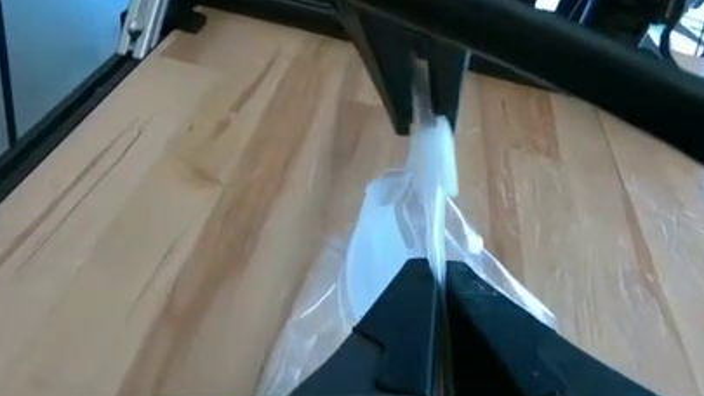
1. What's the camera's distance to point (126, 125)?
(a) 241 millimetres
(b) 167 millimetres
(c) 349 millimetres
(d) 506 millimetres
(c) 349 millimetres
2. Compare the depth of point (179, 46) and point (172, 244). Which is farther?
(a) point (172, 244)
(b) point (179, 46)
(b) point (179, 46)
3. Between point (211, 23) and point (221, 195), what's closest to the camera?
(a) point (211, 23)
(b) point (221, 195)
(b) point (221, 195)
4. How far does point (49, 146) sit from point (126, 125)?
(a) 23 millimetres
(b) 44 millimetres
(b) 44 millimetres
